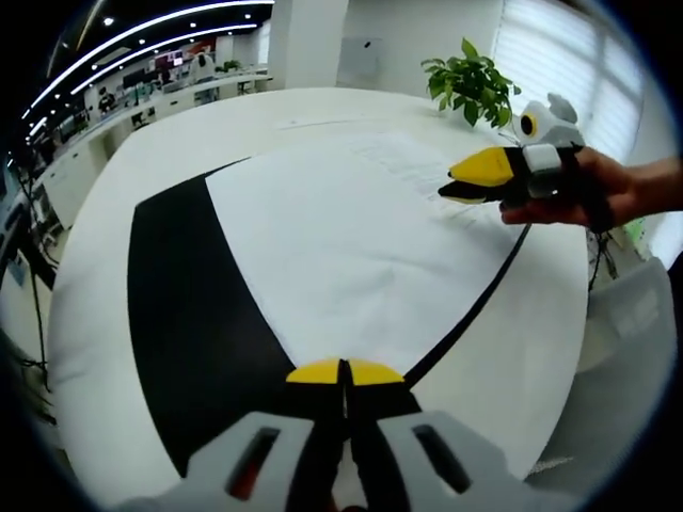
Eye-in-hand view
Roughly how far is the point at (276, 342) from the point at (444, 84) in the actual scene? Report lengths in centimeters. 92.3 cm
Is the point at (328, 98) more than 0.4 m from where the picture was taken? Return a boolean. true
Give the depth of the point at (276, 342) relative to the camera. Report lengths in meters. 0.127 m
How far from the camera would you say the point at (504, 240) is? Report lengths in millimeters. 207 mm
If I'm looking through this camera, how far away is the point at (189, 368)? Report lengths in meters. 0.105 m
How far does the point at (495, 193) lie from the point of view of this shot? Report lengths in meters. 0.173 m
